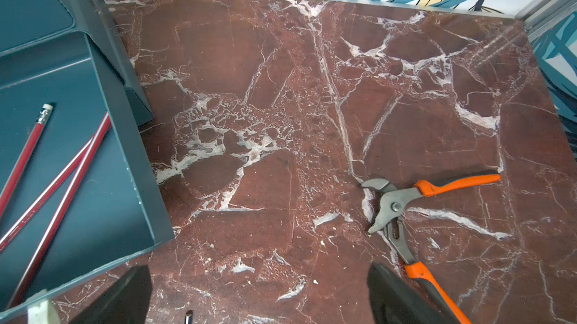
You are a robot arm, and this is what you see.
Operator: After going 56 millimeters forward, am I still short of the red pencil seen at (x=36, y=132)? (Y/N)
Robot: Y
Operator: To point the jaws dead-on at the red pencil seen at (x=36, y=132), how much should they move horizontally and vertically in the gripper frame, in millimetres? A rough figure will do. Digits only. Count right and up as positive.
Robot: (-207, 3)
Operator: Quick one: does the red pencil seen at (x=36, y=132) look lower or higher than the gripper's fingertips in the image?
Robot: higher
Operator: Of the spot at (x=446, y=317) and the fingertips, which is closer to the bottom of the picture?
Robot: the spot at (x=446, y=317)
